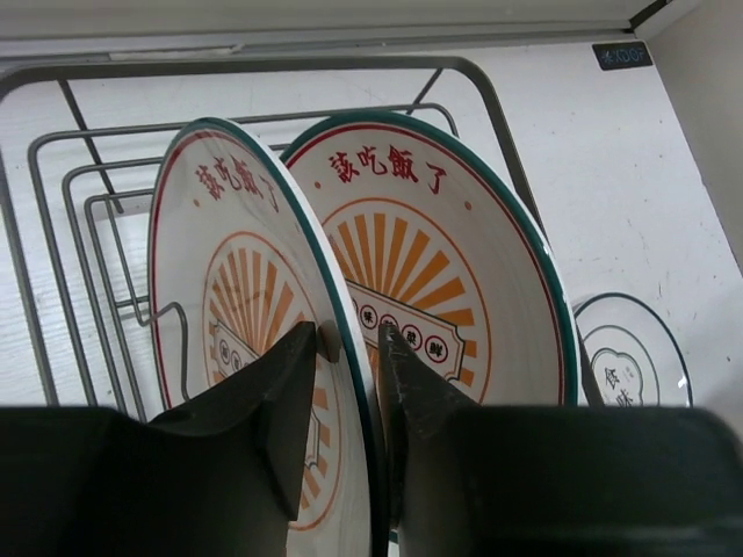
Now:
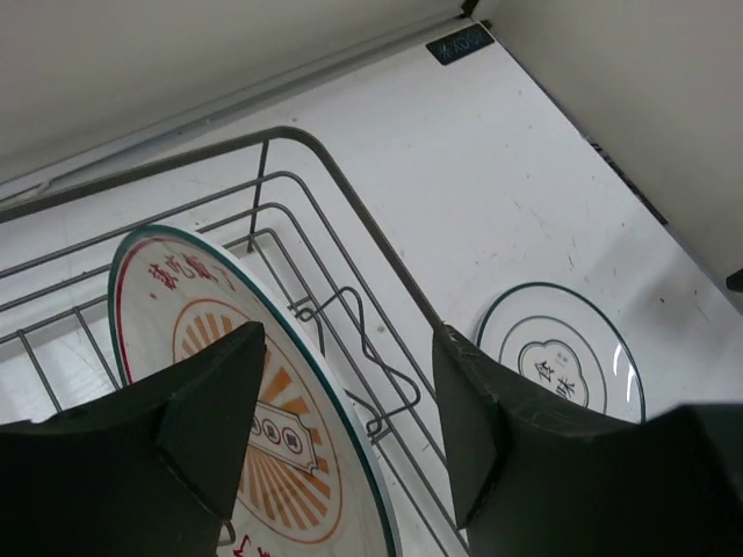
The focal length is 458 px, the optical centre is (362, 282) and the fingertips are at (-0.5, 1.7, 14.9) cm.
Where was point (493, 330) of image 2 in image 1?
[581, 324]
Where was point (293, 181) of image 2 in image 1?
[441, 115]
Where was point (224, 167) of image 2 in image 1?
[394, 84]
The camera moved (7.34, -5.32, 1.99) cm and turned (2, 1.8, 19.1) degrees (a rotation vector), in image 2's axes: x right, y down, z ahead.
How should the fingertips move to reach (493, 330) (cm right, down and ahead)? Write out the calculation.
Same point in image 1: (581, 324)
Lens distortion: small
With the camera's turn undone = (581, 324) rotated by (-2, -1.8, -19.1) degrees = (568, 268)
Shift in x = 568 - 493 = 75 px
Pixels from centre = 568 - 362 = 206 px
Depth = (focal length × move right - pixels from centre × move ahead) / shift = (458 × 7.34 - 206 × 1.99) / 75 = (3361.72 - 409.94) / 75 = 2951.78 / 75 = 39.4 cm
Right of the camera = (x - centre x) × depth / focal length = (493 - 362) × 39.4 / 458 = 11.3 cm
Down from the camera = (y - centre y) × depth / focal length = (330 - 282) × 39.4 / 458 = 4.1 cm
Offset = (right, down, depth) - fingertips = (11.3, 4.1, 39.4) - (-0.5, 1.7, 14.9) = (11.8, 2.4, 24.5) cm
Would the fingertips close on that exact spot? no
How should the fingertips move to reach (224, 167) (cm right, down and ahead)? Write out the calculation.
Same point in image 1: (394, 84)
Lens distortion: small
With the camera's turn undone = (394, 84) rotated by (-2, -1.8, -19.1) degrees = (317, 105)
Shift in x = 317 - 224 = 93 px
Pixels from centre = 317 - 362 = -45 px
Depth = (focal length × move right - pixels from centre × move ahead) / shift = (458 × 7.34 - (-45) × 1.99) / 93 = (3361.72 - (-89.55)) / 93 = 3451.27 / 93 = 37.1 cm
Right of the camera = (x - centre x) × depth / focal length = (224 - 362) × 37.1 / 458 = -11.2 cm
Down from the camera = (y - centre y) × depth / focal length = (167 - 282) × 37.1 / 458 = -9.3 cm
Offset = (right, down, depth) - fingertips = (-11.2, -9.3, 37.1) - (-0.5, 1.7, 14.9) = (-10.7, -11.0, 22.2) cm
Would the fingertips close on that exact spot? no
